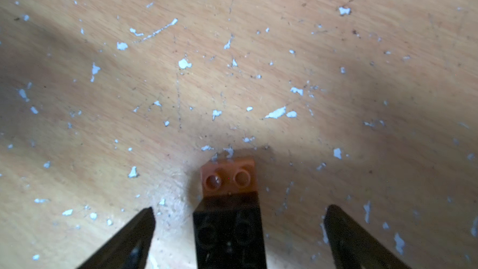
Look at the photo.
Compute the distance from the fingertips to the small orange lego brick at <229, 177>. In cm, please. Just the number.

2.0

